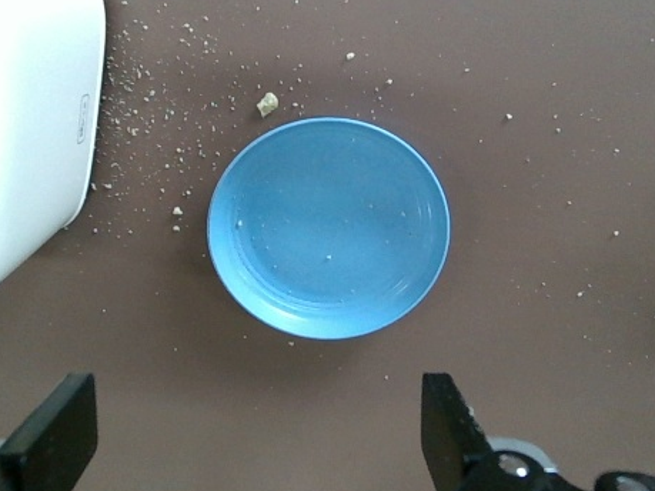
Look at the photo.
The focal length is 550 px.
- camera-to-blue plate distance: 465 mm
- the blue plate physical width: 195 mm
